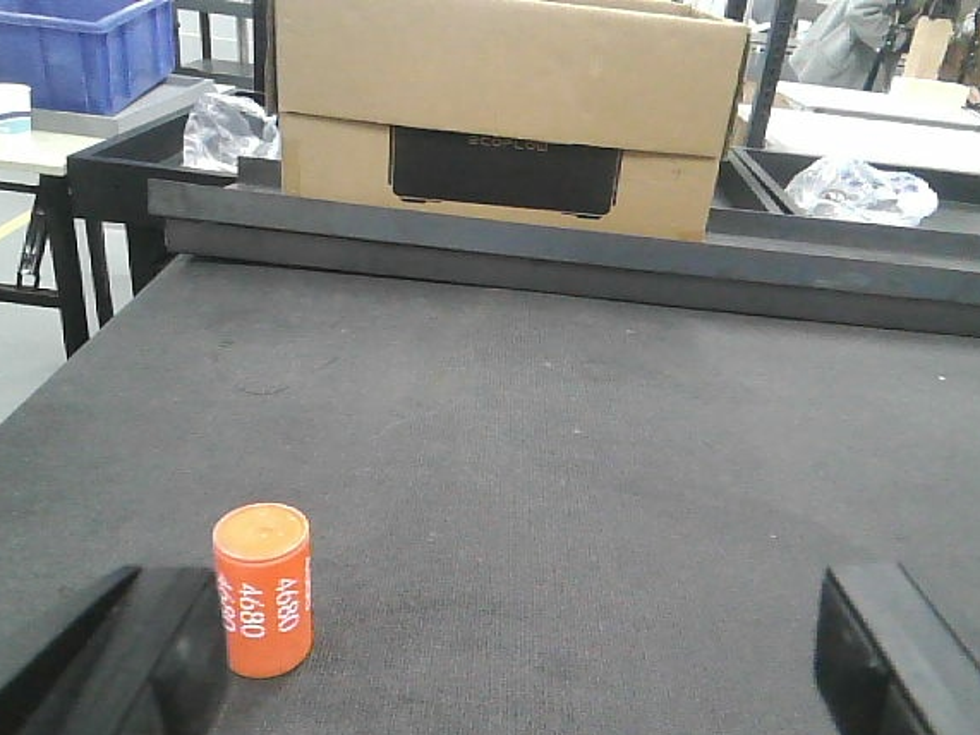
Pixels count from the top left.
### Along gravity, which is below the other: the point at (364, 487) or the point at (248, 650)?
the point at (364, 487)

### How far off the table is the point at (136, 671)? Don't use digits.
twelve inches

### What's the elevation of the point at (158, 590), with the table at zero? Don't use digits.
eleven inches

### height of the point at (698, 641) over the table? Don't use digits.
zero inches

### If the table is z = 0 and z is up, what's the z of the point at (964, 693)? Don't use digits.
twelve inches

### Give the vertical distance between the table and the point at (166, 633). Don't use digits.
eleven inches

